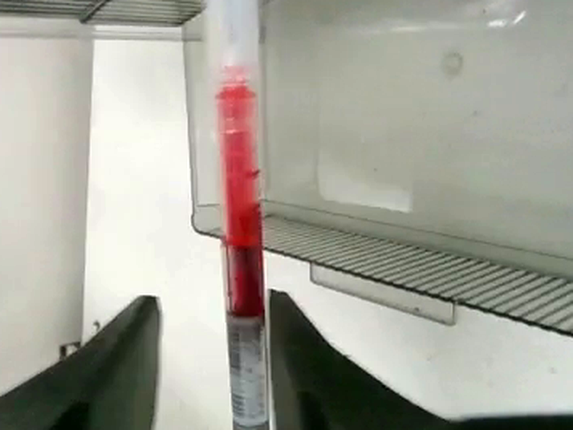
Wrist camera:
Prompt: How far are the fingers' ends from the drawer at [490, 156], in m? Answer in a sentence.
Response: That's about 0.146 m.

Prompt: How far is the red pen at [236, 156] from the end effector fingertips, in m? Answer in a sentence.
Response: I estimate 0.036 m.

